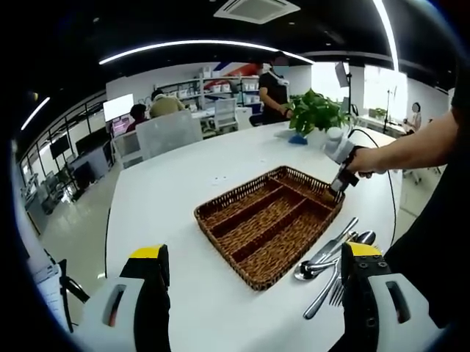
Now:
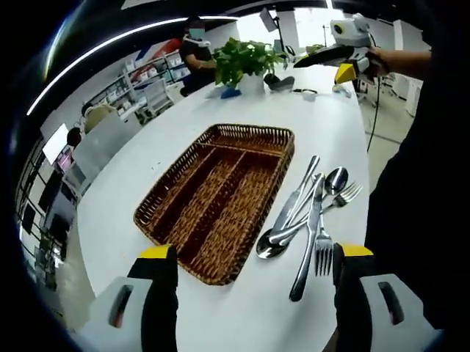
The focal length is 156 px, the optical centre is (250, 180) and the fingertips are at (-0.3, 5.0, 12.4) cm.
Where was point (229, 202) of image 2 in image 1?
[282, 232]
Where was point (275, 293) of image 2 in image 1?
[295, 307]
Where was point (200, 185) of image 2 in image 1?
[260, 210]
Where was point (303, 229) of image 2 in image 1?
[331, 268]
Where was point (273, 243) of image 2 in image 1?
[307, 270]
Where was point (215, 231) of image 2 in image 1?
[264, 249]
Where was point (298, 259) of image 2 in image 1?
[320, 288]
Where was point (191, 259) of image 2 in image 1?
[236, 262]
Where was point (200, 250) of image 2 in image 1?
[246, 258]
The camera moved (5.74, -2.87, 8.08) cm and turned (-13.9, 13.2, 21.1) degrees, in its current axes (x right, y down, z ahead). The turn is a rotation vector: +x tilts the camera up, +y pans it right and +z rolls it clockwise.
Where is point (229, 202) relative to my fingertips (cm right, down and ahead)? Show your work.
In image 1: (282, 232)
Lens distortion: too large to triangulate
Depth by eye ≈ 30.0 cm
Right of the camera ≈ -4.0 cm
Down from the camera ≈ 4.4 cm
From the fingertips = (right, down, depth) − fingertips = (-4.0, 4.4, 30.0) − (-0.3, 5.0, 12.4) = (-3.7, -0.6, 17.6) cm
Is that point where the fingertips would close? no
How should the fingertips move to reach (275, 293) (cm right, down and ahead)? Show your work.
In image 1: (295, 307)
Lens distortion: too large to triangulate
Depth by eye ≈ 18.1 cm
Right of the camera ≈ 3.7 cm
Down from the camera ≈ 16.6 cm
From the fingertips = (right, down, depth) − fingertips = (3.7, 16.6, 18.1) − (-0.3, 5.0, 12.4) = (4.0, 11.6, 5.7) cm
Is that point where the fingertips would close? no
